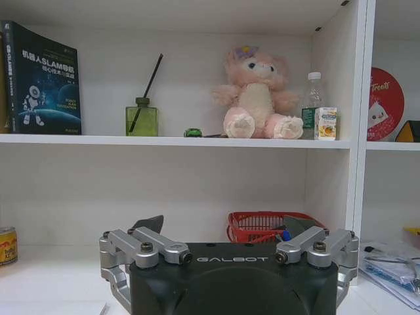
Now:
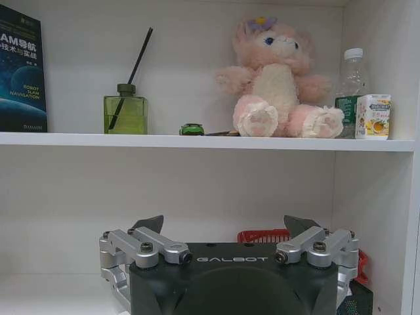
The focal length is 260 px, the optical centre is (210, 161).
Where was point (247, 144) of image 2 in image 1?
[234, 144]
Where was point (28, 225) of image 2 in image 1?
[64, 207]
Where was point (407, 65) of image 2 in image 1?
[347, 87]
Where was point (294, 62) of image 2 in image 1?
[270, 81]
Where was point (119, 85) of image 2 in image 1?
[136, 98]
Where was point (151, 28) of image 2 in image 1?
[161, 54]
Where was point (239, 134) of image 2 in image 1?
[227, 136]
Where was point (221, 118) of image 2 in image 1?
[215, 124]
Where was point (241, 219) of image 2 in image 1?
[232, 203]
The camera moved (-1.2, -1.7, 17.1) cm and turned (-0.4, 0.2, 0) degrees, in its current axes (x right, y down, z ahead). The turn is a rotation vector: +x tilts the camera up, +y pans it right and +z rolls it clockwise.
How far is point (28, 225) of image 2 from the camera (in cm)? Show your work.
Match in image 1: (64, 207)
Lens distortion: small
With the camera's turn undone = (64, 207) rotated by (0.4, -0.2, 0) degrees = (63, 205)
Shift in x = 63 - 28 = 35 px
Pixels from centre = 63 - 210 = -147 px
Depth = (focal length * move right - pixels from centre * move ahead) / shift = (260 * (-1.2) - (-147) * 17.1) / 35 = (-312 - (-2513.7)) / 35 = 2201.7 / 35 = 62.9 cm
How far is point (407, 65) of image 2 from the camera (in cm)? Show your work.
Match in image 1: (347, 87)
Lens distortion: small
With the camera's turn undone = (347, 87) rotated by (0.4, -0.2, 0) degrees = (346, 85)
Shift in x = 346 - 407 = -61 px
Pixels from centre = 346 - 210 = 136 px
Depth = (focal length * move right - pixels from centre * move ahead) / shift = (260 * (-1.2) - 136 * 17.1) / (-61) = (-312 - 2325.6) / (-61) = -2637.6 / (-61) = 43.2 cm
